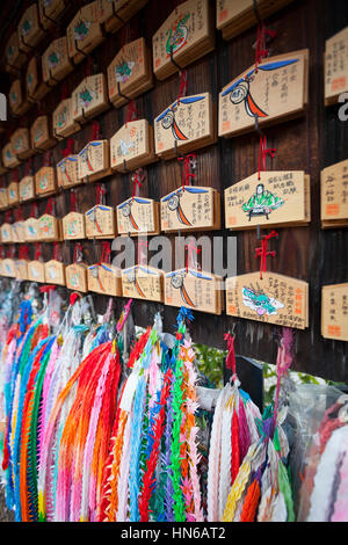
distance the wooden prayer tablet at [265, 94] to point [138, 408]: 52.8 cm.
distance point [108, 429] to point [93, 413]: 4.2 cm.
camera range to point [93, 413]: 66.3 cm.
range to the wooden prayer tablet at [265, 94]: 47.8 cm.
